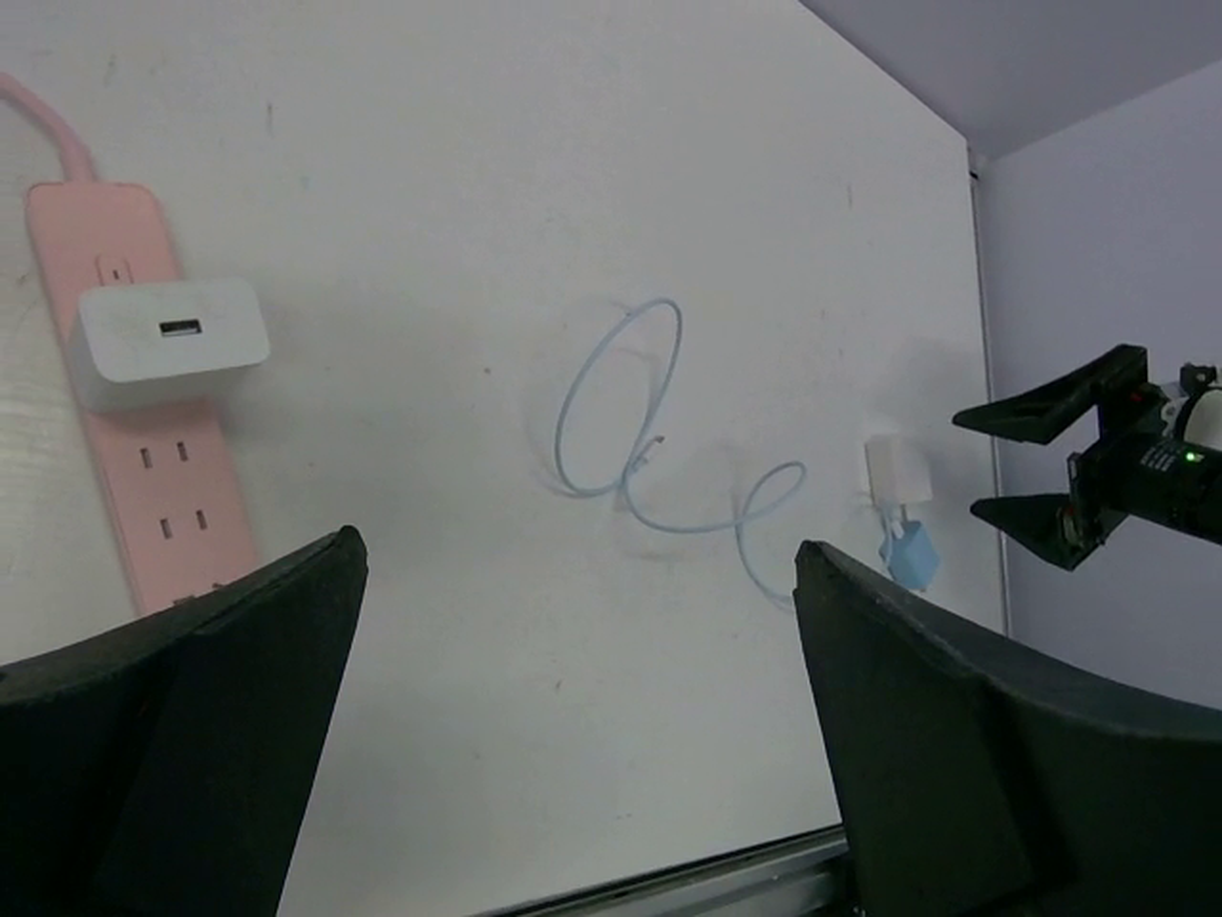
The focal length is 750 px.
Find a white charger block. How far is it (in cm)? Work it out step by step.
Location: (149, 344)
Endpoints: (67, 353), (266, 333)
Size in pixels = √((266 − 67)² + (353 − 333)²) = 200 px
Real size ≈ 6.7 cm
Depth = focal length × real size ÷ size in pixels = 750 × 6.7 ÷ 200 = 25.1 cm
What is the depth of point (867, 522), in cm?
62.6
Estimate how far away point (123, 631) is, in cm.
9.0
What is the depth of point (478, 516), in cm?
40.0
